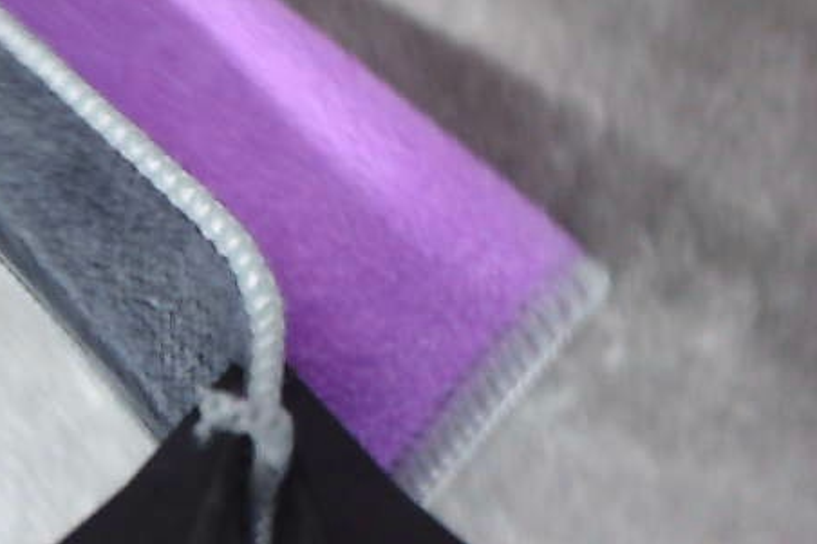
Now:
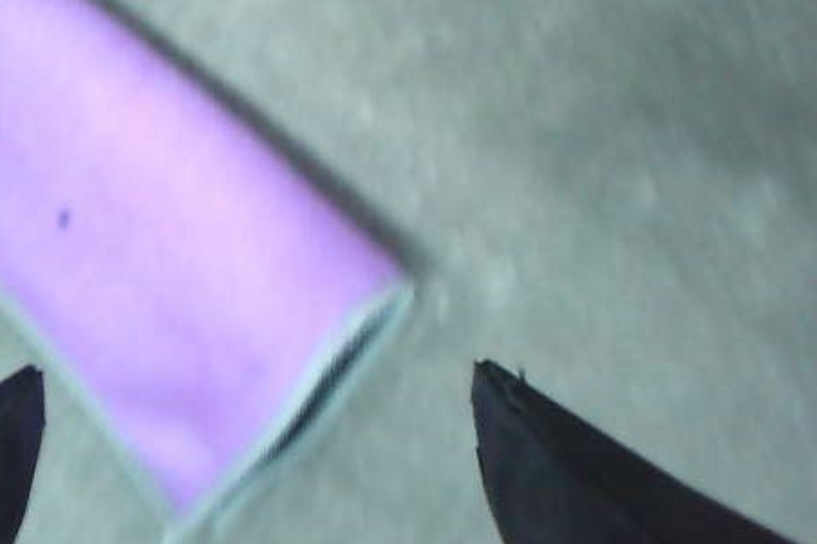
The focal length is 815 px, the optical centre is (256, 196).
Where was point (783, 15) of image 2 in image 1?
out of view
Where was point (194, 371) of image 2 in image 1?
hidden
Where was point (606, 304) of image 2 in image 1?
out of view
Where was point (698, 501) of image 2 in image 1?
on the gripper
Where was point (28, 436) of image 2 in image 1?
on the gripper
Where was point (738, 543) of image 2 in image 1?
on the gripper
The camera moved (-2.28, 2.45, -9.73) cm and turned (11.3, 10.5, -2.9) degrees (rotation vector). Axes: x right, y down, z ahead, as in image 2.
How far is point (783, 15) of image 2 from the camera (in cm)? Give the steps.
Match in image 1: out of view, so can't triangulate
Estimated depth ≈ 21.2 cm
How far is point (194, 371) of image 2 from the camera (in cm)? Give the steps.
Match in image 1: hidden, so can't triangulate
Estimated depth ≈ 27.4 cm
